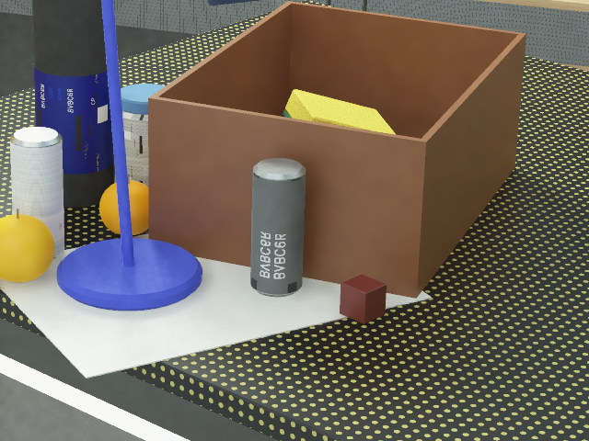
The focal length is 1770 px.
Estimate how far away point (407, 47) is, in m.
2.127
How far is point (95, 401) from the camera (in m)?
1.263
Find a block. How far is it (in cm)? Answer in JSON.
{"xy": [363, 299], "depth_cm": 172.8}
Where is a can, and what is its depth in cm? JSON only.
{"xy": [277, 227], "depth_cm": 175.4}
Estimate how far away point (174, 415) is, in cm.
313.5
